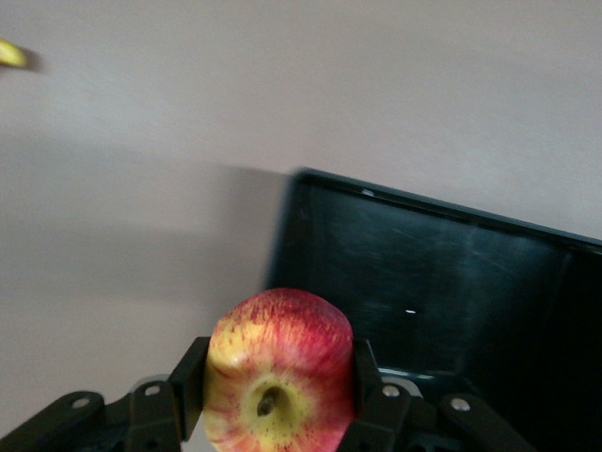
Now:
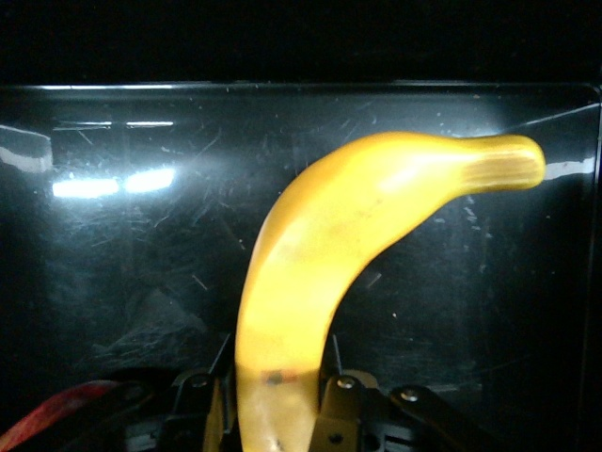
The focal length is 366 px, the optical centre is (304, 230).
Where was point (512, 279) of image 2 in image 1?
[512, 313]
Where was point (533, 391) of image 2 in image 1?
[507, 360]
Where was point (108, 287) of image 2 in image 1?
[350, 282]
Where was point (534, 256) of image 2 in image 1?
[524, 306]
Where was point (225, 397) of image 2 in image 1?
on the gripper
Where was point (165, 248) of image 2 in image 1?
[379, 270]
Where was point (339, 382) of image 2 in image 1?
on the gripper
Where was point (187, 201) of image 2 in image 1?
[395, 253]
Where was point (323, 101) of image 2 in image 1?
[462, 226]
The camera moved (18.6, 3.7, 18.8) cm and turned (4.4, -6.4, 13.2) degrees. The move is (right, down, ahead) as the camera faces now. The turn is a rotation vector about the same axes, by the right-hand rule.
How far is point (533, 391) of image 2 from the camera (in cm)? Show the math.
Match in image 1: (507, 360)
Lens distortion: small
With the camera's turn undone = (507, 360) rotated by (-4.4, 6.4, -13.2) degrees = (602, 343)
Disparity in x = 602 - 533 = 69 px
Pixels from centre = 602 - 304 = 298 px
Depth = (focal length * move right - pixels from centre * move ahead) / disparity = (366 * 18.6 - 298 * 18.8) / 69 = (6807.6 - 5602.4) / 69 = 1205.2 / 69 = 17.5 cm
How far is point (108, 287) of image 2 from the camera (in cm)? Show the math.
Match in image 1: (350, 282)
Lens distortion: small
With the camera's turn undone = (350, 282) rotated by (-4.4, 6.4, -13.2) degrees = (407, 295)
Disparity in x = 407 - 108 = 299 px
Pixels from centre = 407 - 304 = 103 px
Depth = (focal length * move right - pixels from centre * move ahead) / disparity = (366 * 18.6 - 103 * 18.8) / 299 = (6807.6 - 1936.4) / 299 = 4871.2 / 299 = 16.3 cm
